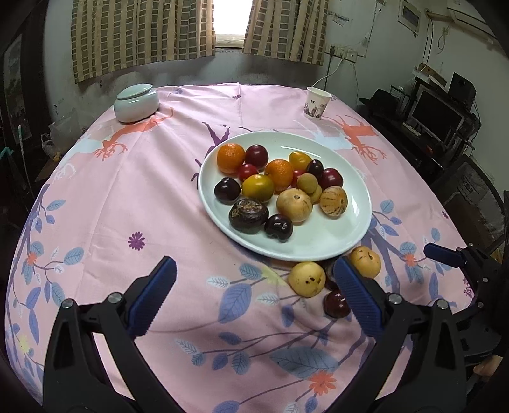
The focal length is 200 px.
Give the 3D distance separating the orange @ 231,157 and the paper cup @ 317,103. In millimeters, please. 344
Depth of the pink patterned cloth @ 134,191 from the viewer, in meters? 0.269
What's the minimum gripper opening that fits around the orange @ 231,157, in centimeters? 4.1
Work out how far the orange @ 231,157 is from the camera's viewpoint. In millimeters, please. 273
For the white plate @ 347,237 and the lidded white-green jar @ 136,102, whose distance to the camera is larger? lidded white-green jar
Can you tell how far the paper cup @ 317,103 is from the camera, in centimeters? 46.2
